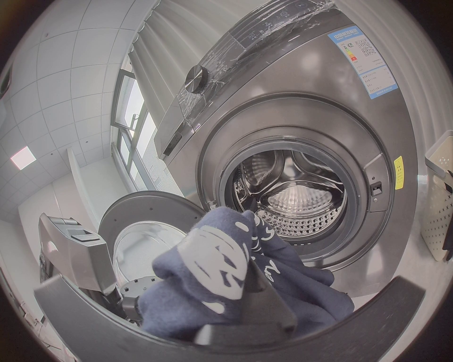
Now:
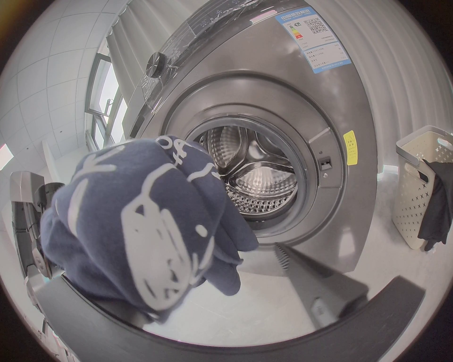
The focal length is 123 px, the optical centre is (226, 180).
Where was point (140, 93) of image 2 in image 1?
[177, 109]
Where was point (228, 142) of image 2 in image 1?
[260, 159]
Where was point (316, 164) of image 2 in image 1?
[368, 190]
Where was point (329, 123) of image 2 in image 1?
[382, 148]
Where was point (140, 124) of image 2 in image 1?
[176, 142]
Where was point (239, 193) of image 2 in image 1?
[271, 212]
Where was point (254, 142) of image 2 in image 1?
[289, 160]
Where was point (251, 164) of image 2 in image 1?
[286, 183]
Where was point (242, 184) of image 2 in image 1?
[273, 202]
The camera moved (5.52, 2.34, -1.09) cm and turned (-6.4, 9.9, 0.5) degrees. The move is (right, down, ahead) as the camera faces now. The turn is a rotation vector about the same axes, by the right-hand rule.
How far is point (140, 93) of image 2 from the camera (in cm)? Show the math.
Match in image 1: (177, 109)
Lens distortion: too large to triangulate
Estimated depth ≈ 23.3 cm
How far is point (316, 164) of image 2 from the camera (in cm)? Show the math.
Match in image 1: (368, 190)
Lens distortion: too large to triangulate
Estimated depth ≈ 17.9 cm
